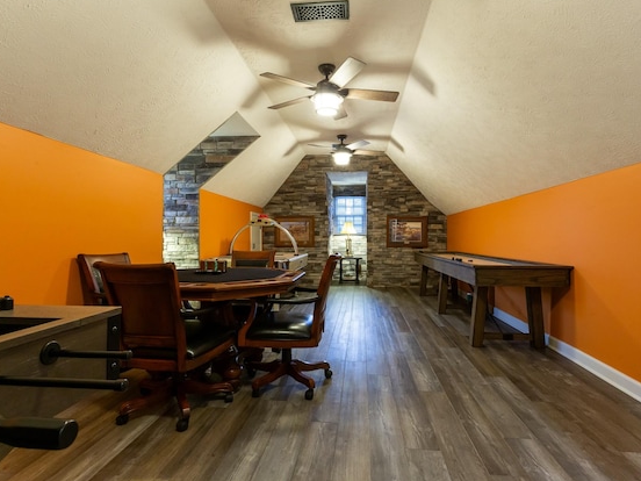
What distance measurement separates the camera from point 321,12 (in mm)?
2382

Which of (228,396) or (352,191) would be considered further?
(352,191)

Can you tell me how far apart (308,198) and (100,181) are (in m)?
4.73

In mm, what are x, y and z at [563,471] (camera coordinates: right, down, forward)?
(1175, 1112, 1567)

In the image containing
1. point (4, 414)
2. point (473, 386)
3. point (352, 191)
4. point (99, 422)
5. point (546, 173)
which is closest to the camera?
point (4, 414)

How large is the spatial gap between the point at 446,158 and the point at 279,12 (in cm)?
296

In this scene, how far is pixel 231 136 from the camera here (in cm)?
470

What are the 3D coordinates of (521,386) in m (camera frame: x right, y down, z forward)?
(1.53, 1.10, 2.46)

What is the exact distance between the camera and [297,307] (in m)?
5.27

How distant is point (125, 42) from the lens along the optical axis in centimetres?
218

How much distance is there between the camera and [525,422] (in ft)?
6.49

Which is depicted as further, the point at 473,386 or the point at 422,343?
the point at 422,343

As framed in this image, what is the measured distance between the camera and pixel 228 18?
2458mm

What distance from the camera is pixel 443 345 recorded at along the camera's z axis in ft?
11.2

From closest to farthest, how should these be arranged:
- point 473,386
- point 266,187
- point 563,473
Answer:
point 563,473
point 473,386
point 266,187

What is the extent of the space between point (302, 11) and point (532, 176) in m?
2.72

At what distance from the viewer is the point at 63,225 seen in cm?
258

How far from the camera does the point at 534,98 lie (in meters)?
2.37

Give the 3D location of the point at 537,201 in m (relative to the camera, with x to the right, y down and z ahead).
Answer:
(2.39, -0.43, 3.58)

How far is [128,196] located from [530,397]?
3847 millimetres

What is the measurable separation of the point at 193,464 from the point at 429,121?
390 centimetres

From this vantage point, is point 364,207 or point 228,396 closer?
point 228,396

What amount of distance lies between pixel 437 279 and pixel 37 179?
6.55 m
